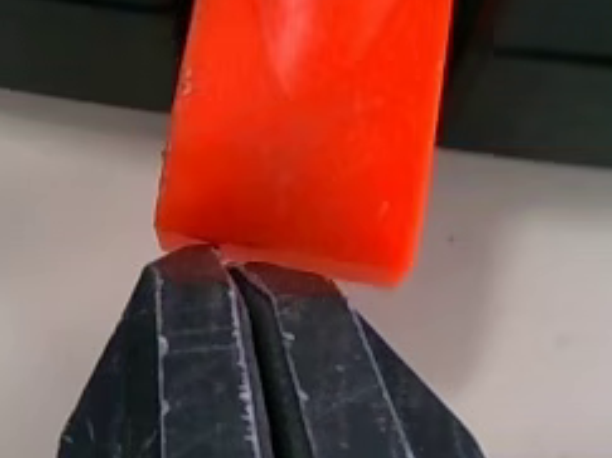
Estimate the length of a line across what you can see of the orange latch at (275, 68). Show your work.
Actual size ≈ 2.8 cm
Endpoints: (181, 53), (442, 97)
Size in the image = √((442 − 181)² + (97 − 53)²) = 265 px
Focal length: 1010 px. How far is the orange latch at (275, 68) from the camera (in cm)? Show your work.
Distance from the camera = focal length × actual size / size in the image = 1010 × 2.8 / 265 = 10.7 cm
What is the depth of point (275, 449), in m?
0.069
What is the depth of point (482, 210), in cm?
14.2
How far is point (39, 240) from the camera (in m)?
0.151
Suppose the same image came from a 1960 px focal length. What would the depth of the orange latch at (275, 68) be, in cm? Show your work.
Distance from the camera = focal length × actual size / size in the image = 1960 × 2.8 / 265 = 20.7 cm
